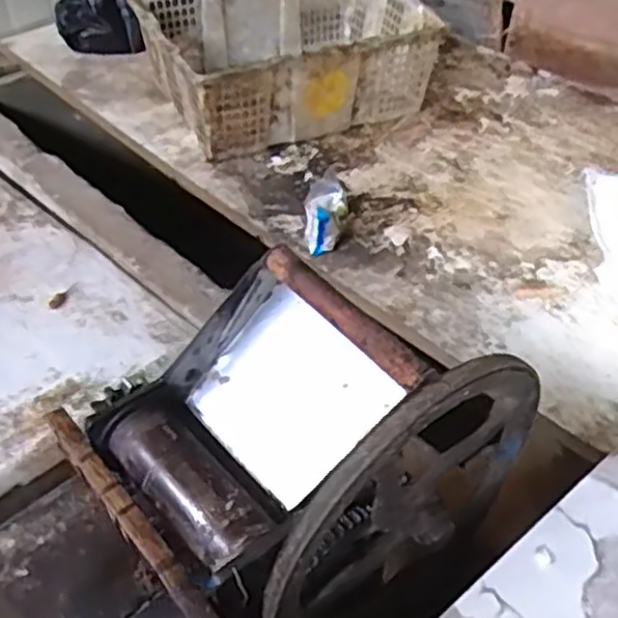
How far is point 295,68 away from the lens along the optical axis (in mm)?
1190

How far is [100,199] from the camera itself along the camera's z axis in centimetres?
122.4

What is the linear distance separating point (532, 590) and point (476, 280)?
61.2cm

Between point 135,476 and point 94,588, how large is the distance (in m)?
0.231

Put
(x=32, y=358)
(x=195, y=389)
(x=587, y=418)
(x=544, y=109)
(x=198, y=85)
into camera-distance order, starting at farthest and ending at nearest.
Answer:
(x=544, y=109), (x=198, y=85), (x=32, y=358), (x=587, y=418), (x=195, y=389)

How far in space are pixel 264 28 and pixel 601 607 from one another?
1.290 metres

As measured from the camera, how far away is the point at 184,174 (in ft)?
3.972

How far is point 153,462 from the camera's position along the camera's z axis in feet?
1.744

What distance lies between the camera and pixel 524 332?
0.953 metres

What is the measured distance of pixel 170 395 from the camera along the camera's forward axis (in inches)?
22.70

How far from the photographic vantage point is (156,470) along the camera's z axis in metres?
0.523

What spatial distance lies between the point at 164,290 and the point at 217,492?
1.969 ft

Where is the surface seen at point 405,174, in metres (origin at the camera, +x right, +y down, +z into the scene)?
(0.163, -0.225, 1.231)

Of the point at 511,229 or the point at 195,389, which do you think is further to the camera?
the point at 511,229

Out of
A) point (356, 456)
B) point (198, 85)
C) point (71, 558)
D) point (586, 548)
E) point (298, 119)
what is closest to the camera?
point (356, 456)

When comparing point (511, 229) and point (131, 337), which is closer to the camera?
point (131, 337)

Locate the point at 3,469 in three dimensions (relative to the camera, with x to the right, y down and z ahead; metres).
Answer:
(-0.352, 0.185, 0.824)

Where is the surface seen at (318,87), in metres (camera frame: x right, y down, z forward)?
(0.016, -0.367, 1.225)

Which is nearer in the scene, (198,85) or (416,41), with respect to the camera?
(198,85)

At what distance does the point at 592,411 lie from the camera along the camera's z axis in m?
0.859

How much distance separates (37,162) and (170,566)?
1.000 m

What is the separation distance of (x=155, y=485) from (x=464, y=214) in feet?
2.536

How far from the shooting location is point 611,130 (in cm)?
135.3
